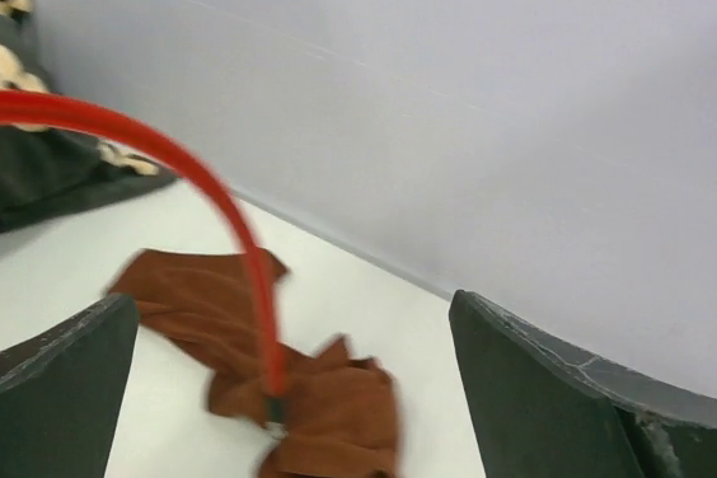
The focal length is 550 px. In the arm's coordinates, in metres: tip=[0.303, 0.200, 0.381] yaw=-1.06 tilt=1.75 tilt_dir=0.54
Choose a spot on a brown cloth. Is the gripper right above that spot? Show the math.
Brown cloth: at (333, 462)
Going straight down, the gripper lands: below the image
Gap right in the image ~ 0.079 m
Gap up in the image ~ 0.120 m
Image right, in the arm's axes = (cos(yaw), sin(yaw)) = (cos(-1.06), sin(-1.06)) = (0.489, -0.872)
Image up, in the arm's axes = (-sin(yaw), cos(yaw)) = (0.872, 0.489)
Move = gap right * image right + gap up * image up = 0.079 * (0.489, -0.872) + 0.120 * (0.872, 0.489) = (0.143, -0.010) m
New position = tip + move = (0.303, 0.200) + (0.143, -0.010) = (0.446, 0.190) m
Length of the move = sqrt(0.143**2 + (-0.010)**2) = 0.143 m
Lined up (within 0.02 m)? 0.143 >= 0.02, so no
